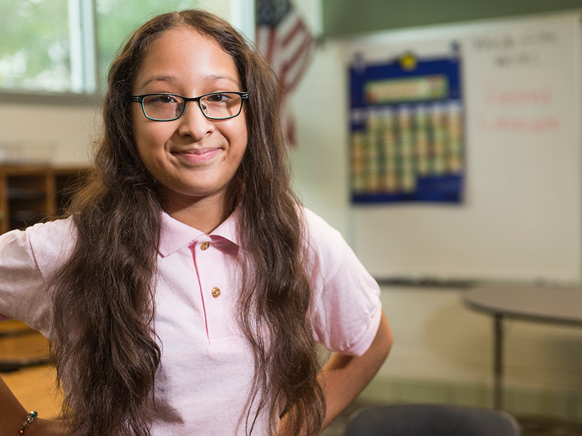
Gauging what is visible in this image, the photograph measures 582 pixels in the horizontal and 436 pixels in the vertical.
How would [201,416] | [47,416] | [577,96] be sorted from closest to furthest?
[201,416] → [47,416] → [577,96]

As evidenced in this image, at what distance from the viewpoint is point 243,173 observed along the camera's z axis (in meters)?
1.12

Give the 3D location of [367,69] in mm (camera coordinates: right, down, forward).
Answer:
(467, -915, 4665)

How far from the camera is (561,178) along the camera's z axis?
4.23 m

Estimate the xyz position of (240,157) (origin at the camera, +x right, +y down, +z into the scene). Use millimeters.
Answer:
(-72, -86, 1071)

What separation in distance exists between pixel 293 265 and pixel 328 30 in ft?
12.8

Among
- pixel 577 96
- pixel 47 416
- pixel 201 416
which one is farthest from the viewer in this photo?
pixel 577 96

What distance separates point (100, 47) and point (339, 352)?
3717mm

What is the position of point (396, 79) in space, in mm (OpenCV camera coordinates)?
(635, -838, 4577)

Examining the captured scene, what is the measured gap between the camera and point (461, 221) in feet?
14.8

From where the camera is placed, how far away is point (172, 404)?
1.01 metres

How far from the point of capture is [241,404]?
105 centimetres

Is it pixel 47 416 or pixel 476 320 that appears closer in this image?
pixel 47 416

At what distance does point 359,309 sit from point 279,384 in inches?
7.3

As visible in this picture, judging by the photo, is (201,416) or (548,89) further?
(548,89)

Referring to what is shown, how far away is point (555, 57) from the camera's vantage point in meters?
4.19

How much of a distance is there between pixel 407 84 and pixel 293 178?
3343mm

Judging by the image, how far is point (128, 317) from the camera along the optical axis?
0.99 metres

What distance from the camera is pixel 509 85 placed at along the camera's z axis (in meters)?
4.31

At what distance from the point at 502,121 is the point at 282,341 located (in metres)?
3.57

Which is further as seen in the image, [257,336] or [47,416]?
[47,416]

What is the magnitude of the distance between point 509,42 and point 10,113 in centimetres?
278

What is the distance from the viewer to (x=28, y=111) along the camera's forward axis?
162 inches
